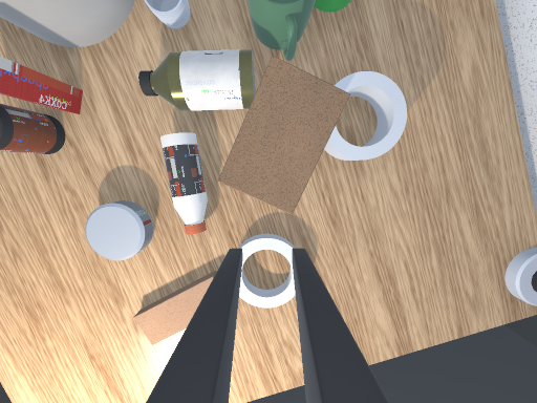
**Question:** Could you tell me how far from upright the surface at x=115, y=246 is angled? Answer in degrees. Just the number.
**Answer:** 90

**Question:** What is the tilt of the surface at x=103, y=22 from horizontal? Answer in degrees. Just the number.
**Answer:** 88

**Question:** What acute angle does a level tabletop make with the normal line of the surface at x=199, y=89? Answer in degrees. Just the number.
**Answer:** 58

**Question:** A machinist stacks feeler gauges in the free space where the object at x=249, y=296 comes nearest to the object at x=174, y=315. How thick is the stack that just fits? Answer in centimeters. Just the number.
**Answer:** 1.9

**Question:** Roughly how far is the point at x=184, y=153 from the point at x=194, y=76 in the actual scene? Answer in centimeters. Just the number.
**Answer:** 9.5

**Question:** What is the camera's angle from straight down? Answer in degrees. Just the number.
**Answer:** 8

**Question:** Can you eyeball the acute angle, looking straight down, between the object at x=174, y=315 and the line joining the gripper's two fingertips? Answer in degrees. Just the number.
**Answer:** 28

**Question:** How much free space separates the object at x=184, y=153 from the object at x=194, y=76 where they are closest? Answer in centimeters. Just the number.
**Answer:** 2.9

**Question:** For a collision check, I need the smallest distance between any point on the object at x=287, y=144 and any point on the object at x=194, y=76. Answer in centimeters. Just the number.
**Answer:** 1.6

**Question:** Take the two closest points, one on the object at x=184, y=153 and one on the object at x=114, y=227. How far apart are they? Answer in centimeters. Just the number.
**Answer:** 5.0

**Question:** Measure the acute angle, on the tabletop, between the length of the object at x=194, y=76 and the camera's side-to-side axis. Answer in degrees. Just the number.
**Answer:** 2

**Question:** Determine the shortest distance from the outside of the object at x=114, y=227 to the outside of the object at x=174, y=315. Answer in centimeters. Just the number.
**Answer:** 8.4

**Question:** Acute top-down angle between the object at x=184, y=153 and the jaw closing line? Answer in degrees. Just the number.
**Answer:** 82

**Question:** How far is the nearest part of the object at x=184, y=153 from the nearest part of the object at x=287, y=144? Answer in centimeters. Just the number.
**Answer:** 5.1

